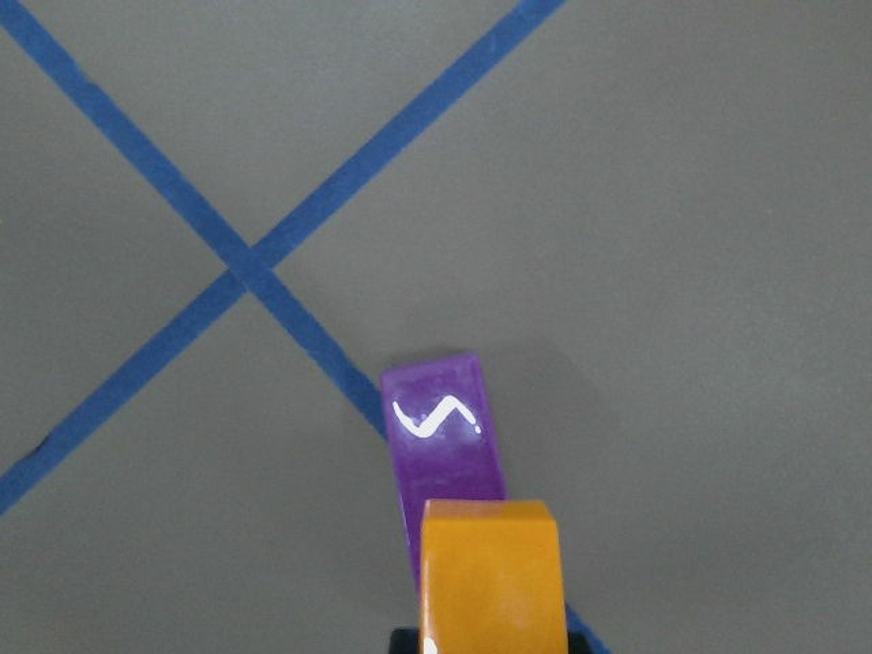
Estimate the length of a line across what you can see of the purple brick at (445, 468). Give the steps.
True size ~ 3.0 cm
Edge pixels: (397, 478), (498, 459)
Apparent size = sqrt((498 - 397)**2 + (478 - 459)**2) = 103 px
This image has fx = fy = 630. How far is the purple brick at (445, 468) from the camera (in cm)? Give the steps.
Distance = focal length * true size / apparent size = 630 * 3.0 / 103 = 18.3 cm
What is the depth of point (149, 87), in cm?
20.8
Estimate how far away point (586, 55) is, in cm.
20.7
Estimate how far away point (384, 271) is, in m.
0.210
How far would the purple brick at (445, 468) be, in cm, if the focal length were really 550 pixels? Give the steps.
Distance = focal length * true size / apparent size = 550 * 3.0 / 103 = 16.0 cm
